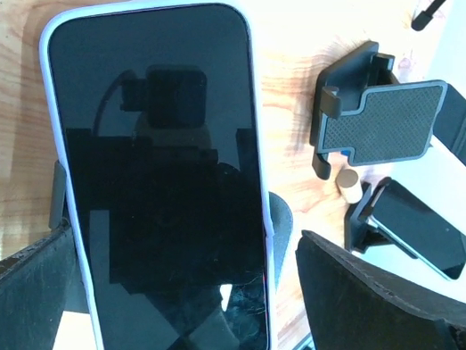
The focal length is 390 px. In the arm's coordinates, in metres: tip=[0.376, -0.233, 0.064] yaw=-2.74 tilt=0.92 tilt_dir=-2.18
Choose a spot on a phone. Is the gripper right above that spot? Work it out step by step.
Phone: pixel (150, 69)
Where the gripper would land: (186, 236)
Offset right in the image ≈ -0.002 m
Offset up in the image ≈ 0.060 m
Image right, in the arm's axes = (cos(yaw), sin(yaw)) = (cos(-2.74), sin(-2.74)) = (-0.920, -0.391)
Image up, in the arm's axes = (-sin(yaw), cos(yaw)) = (0.391, -0.920)
Move = offset right · image right + offset up · image up = -0.002 · (-0.920, -0.391) + 0.060 · (0.391, -0.920) = (0.025, -0.054) m
Goal = tip + move = (0.376, -0.233) + (0.025, -0.054) = (0.401, -0.287) m
Length of the move = √(0.025² + (-0.054)²) = 0.060 m
Lined up (within 0.02 m)? 0.060 ≥ 0.02, so no
